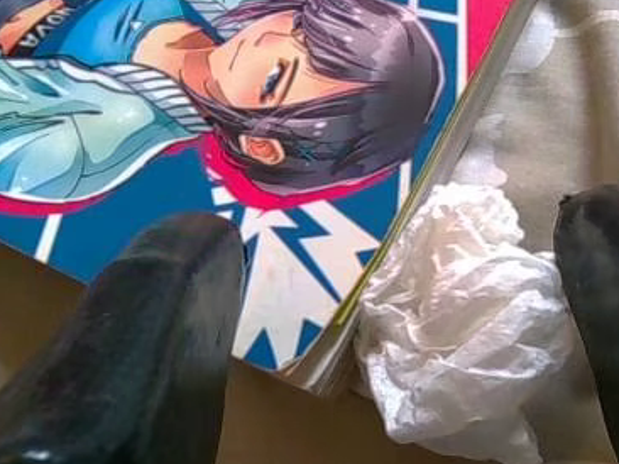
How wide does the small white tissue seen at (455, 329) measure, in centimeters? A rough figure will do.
3 cm.

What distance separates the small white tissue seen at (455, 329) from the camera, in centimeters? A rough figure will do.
10 cm.

